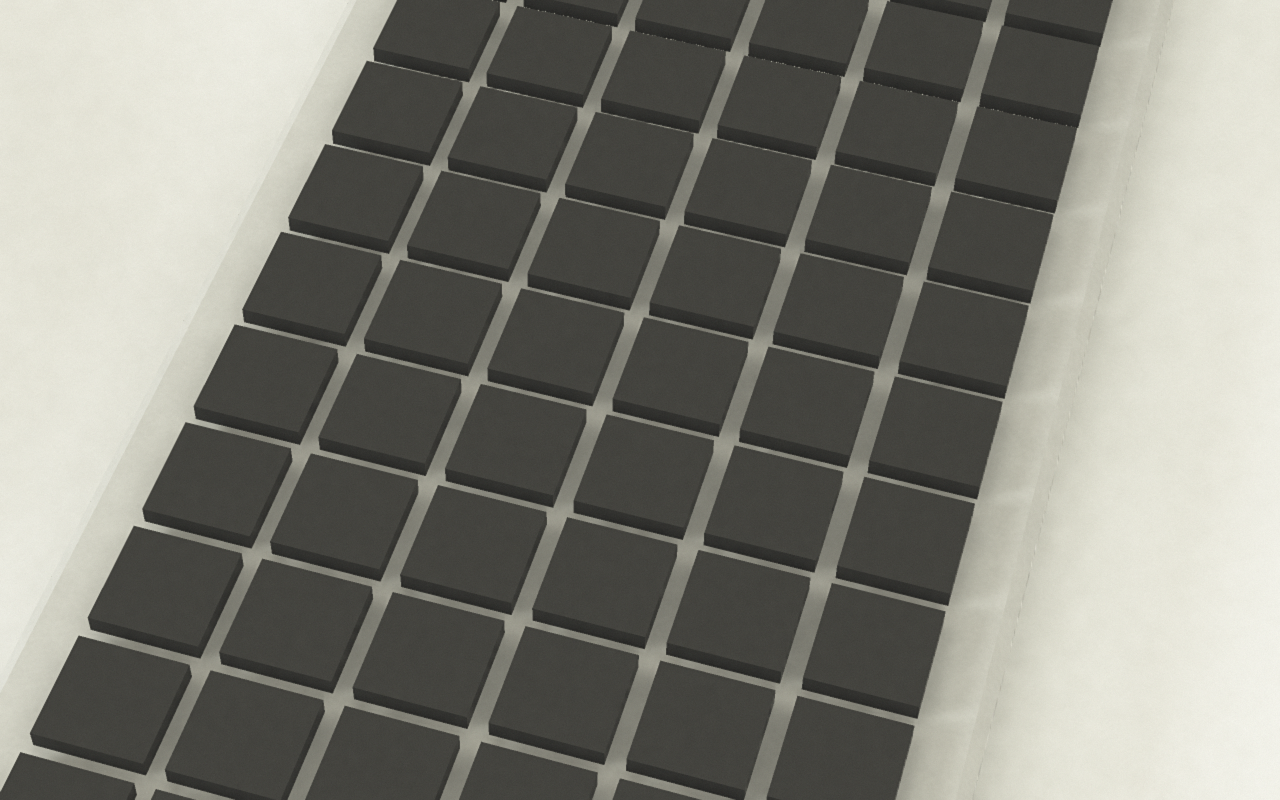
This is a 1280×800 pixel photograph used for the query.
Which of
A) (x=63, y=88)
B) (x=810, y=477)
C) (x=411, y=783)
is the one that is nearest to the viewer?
(x=411, y=783)

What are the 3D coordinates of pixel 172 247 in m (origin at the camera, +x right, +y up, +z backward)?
(-0.074, 0.024, -0.443)

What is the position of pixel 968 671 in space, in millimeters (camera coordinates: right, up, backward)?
(44, -37, -379)

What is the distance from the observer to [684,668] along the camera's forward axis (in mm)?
375

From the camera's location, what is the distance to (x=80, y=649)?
0.376 meters

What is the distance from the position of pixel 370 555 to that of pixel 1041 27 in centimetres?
14.8

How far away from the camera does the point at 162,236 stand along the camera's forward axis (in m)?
0.444

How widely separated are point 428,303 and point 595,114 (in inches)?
1.81

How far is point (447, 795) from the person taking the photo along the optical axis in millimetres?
366

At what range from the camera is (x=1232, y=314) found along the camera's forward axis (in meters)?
0.438

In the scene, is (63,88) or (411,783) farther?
(63,88)

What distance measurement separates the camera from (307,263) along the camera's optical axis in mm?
419

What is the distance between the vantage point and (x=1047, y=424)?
40.6cm

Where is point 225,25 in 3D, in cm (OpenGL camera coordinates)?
(-7.0, 6.3, -47.4)

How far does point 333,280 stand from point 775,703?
9.6cm

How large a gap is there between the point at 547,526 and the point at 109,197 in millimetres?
104

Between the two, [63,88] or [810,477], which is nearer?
[810,477]

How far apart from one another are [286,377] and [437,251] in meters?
0.032

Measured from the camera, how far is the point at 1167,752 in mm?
388

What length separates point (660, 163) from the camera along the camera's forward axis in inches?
17.02

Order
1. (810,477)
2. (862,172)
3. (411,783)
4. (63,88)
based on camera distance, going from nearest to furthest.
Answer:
(411,783), (810,477), (862,172), (63,88)

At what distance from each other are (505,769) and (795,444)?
6.7 centimetres
